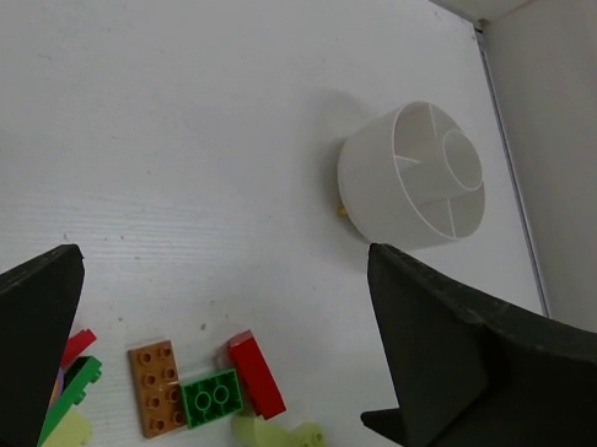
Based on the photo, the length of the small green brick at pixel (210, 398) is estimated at 4.5 cm.
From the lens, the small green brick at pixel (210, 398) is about 36.4 cm away.
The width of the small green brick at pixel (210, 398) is 3.1 cm.
